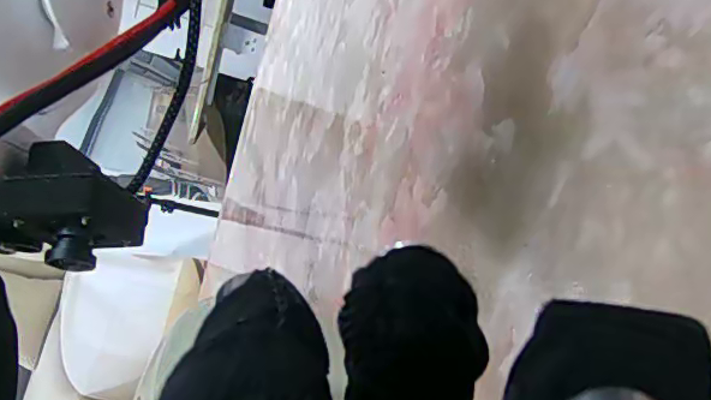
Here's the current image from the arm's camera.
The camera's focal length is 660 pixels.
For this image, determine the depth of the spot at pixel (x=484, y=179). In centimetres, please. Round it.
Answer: 27 centimeters
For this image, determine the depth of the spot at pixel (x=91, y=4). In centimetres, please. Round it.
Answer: 26 centimeters
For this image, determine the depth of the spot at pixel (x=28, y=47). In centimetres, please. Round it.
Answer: 24 centimeters
